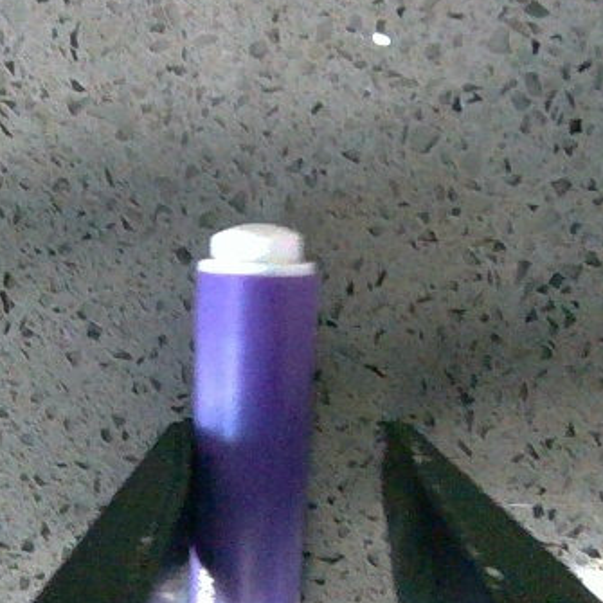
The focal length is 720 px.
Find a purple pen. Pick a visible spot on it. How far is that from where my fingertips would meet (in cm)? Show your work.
Where the fingertips would meet: at (278, 453), depth ≈ 10.2 cm
Purple pen: at (258, 283), depth ≈ 8.8 cm
Forward = object depth − fingertip depth = 8.8 − 10.2 = -1.4 cm
Right of the fingertips ≈ -0.4 cm
Down from the fingertips ≈ -2.4 cm
Straight-line distance = √(forward² + right² + down²) = √((-1.4)² + (-0.4)² + (-2.4)²) = 2.8 cm
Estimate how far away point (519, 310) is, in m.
0.101
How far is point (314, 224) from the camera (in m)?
0.100
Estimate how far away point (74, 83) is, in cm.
10.0
